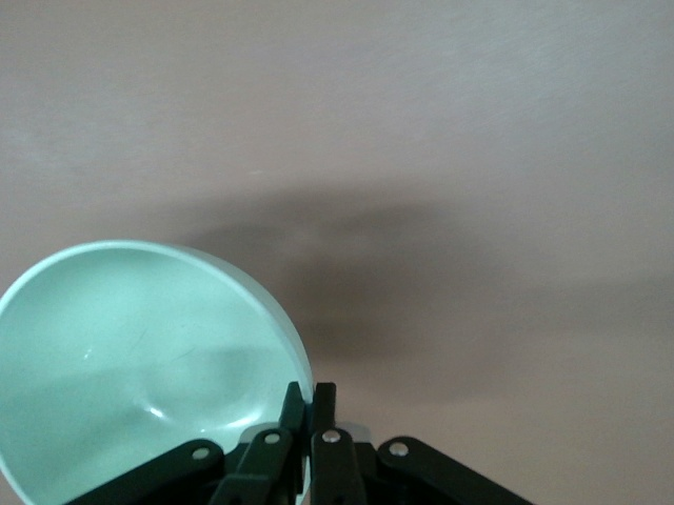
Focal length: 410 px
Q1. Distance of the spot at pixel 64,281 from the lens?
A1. around 16.7 centimeters

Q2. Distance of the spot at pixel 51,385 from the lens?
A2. around 17.9 centimeters

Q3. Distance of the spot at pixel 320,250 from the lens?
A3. around 26.1 centimeters

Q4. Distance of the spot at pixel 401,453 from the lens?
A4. around 10.6 centimeters

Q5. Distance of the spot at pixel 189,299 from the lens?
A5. around 18.7 centimeters

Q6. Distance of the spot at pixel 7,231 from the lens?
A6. around 29.6 centimeters

